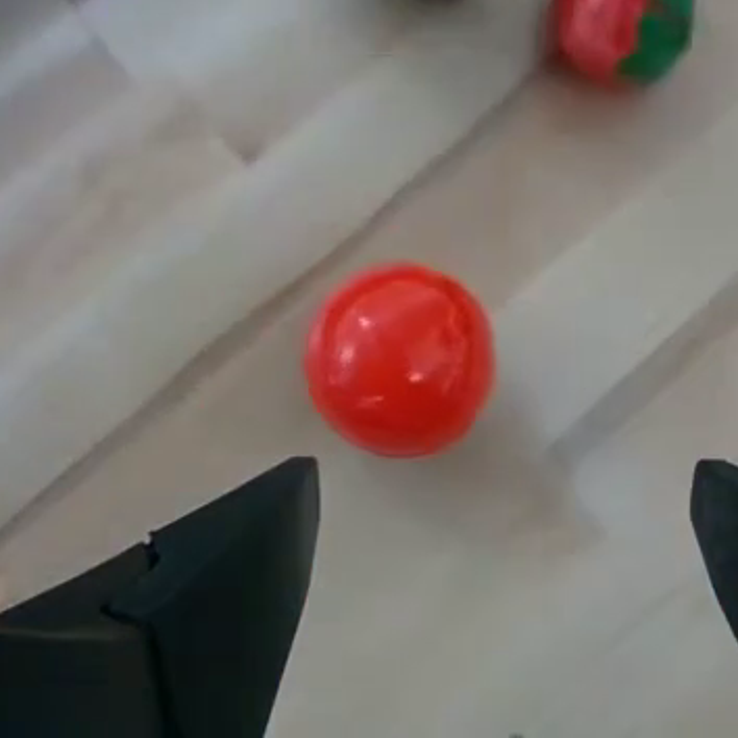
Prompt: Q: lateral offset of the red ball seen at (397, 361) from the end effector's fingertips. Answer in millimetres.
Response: 23 mm left

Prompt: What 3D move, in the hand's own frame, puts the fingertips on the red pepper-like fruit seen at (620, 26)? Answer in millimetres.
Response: 39 mm right, then 82 mm up, then 119 mm forward

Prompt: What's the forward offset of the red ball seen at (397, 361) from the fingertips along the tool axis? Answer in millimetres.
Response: roughly 67 mm

